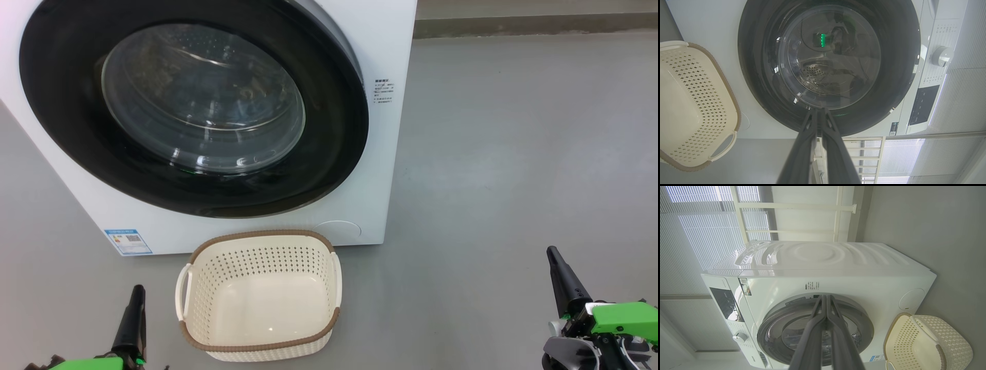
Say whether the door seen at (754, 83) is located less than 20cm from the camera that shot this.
Nope.
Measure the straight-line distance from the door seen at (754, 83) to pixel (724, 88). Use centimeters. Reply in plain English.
The estimated distance from pixel (724, 88) to the door seen at (754, 83) is 13.1cm.
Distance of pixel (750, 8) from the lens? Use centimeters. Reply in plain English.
Along the camera's viewing axis, pixel (750, 8) is 35.2cm out.
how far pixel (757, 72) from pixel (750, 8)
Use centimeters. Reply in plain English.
The distance separating pixel (757, 72) and pixel (750, 8) is roughly 17.5cm.
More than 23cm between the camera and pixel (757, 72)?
Yep.
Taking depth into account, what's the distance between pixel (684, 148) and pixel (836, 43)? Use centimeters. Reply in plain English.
The distance from pixel (684, 148) to pixel (836, 43) is 54.3cm.
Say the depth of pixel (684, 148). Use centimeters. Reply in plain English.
The picture puts pixel (684, 148) at a depth of 32.7cm.
